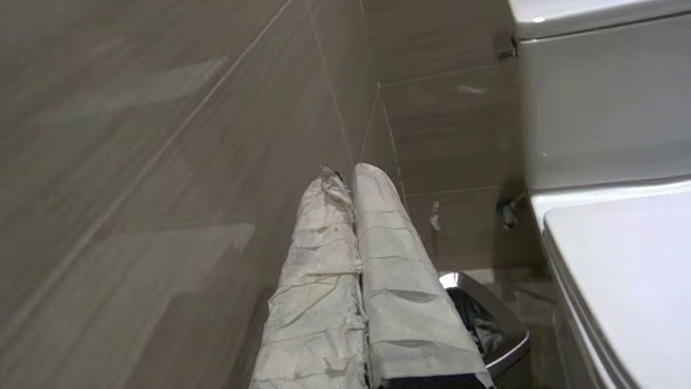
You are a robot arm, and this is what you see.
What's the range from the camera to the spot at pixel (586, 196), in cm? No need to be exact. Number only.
90
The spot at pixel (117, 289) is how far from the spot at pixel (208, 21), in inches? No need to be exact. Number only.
10
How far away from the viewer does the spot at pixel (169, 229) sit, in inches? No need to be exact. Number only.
14
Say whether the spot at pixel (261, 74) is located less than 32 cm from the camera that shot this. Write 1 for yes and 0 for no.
0
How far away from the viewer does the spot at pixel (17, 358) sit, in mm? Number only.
223
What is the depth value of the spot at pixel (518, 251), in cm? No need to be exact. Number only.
138
